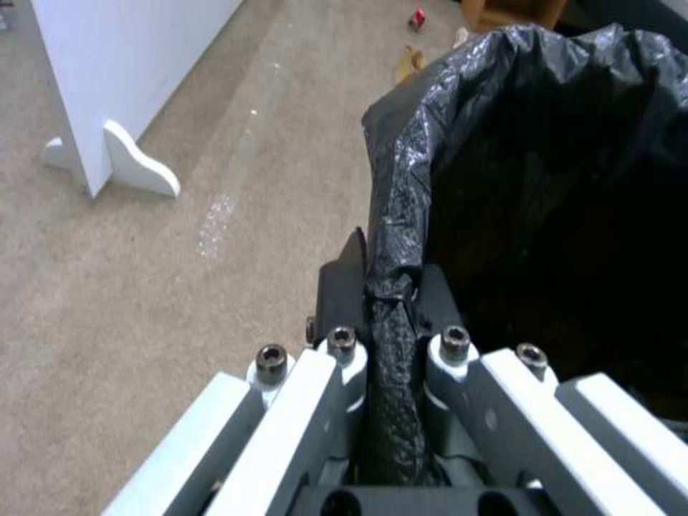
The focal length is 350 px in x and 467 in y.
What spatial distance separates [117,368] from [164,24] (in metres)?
0.662

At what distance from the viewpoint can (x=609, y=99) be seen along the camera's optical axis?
0.156 meters

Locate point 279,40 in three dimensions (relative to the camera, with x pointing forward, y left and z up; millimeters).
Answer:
(1323, 249, 618)

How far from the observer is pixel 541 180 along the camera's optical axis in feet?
0.590

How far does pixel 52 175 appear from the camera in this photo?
75.7 cm

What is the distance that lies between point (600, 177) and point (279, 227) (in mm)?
689

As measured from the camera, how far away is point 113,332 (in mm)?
595

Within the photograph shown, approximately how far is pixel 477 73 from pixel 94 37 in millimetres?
772

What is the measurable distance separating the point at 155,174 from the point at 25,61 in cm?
56.2

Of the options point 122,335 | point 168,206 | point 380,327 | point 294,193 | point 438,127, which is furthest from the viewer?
point 294,193

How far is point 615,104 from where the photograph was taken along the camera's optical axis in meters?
0.157

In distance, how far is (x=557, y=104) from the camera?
0.158 m

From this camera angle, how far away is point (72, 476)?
0.476 m

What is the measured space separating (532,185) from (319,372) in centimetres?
15.0

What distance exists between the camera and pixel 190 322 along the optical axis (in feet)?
2.081

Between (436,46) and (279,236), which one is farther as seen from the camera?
(436,46)

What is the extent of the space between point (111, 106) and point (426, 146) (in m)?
0.816

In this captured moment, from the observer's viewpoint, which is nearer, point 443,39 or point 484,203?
point 484,203

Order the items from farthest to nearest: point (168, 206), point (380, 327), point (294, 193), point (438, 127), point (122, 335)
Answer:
1. point (294, 193)
2. point (168, 206)
3. point (122, 335)
4. point (438, 127)
5. point (380, 327)

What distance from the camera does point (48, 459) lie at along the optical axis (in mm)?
482

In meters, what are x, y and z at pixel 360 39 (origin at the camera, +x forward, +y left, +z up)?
(1.478, -0.063, 0.694)

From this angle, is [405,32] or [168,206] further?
[405,32]

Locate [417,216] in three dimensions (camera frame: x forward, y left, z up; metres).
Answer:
(0.113, -0.023, 0.010)
